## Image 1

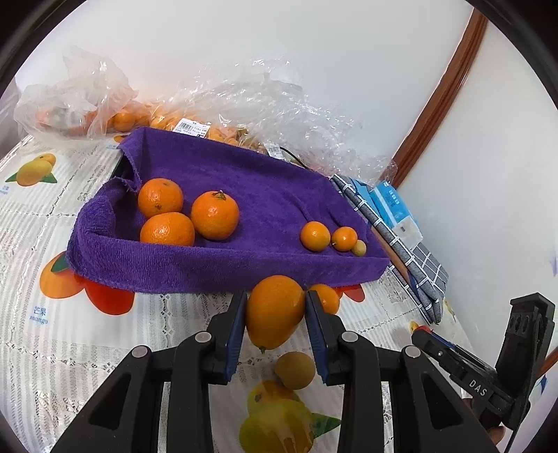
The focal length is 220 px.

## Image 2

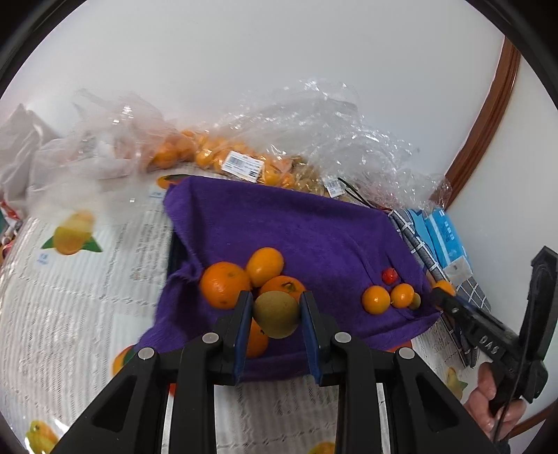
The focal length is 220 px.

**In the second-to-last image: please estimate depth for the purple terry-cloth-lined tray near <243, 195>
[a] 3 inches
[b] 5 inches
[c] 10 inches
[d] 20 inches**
c

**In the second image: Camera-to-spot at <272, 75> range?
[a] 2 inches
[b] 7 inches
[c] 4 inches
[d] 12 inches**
d

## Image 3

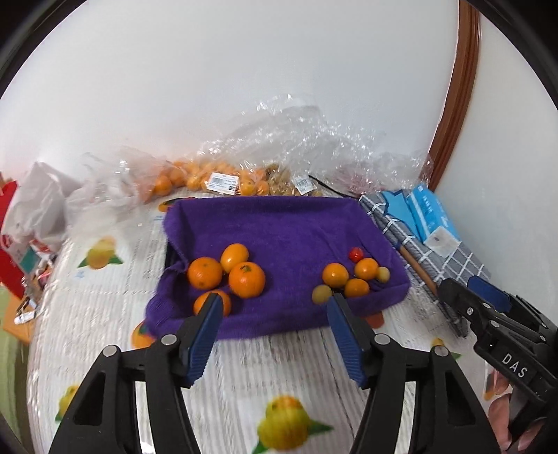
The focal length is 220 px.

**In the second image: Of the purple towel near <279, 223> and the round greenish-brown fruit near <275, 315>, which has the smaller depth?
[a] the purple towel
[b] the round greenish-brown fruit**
b

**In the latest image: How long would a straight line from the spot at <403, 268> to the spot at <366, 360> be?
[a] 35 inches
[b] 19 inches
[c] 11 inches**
c

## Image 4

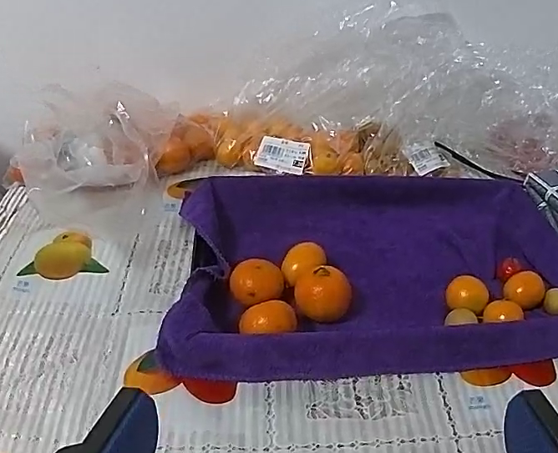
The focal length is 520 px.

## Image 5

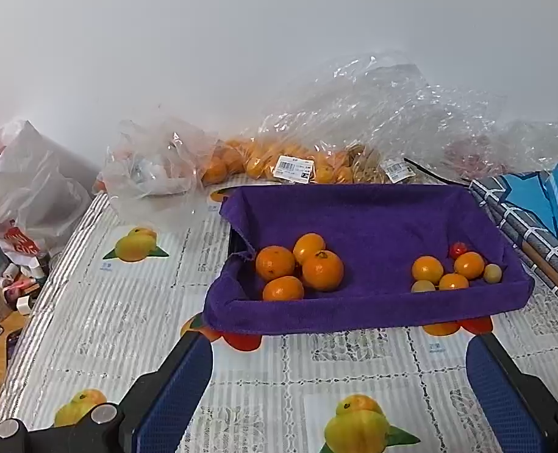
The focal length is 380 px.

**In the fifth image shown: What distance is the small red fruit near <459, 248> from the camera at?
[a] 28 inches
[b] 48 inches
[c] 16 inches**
c

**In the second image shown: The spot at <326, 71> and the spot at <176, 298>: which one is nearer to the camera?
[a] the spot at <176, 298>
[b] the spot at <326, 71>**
a

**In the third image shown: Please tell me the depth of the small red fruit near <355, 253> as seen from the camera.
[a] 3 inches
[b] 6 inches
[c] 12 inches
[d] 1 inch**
c

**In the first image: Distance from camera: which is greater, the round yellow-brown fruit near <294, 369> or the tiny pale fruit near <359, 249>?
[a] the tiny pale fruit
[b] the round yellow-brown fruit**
a

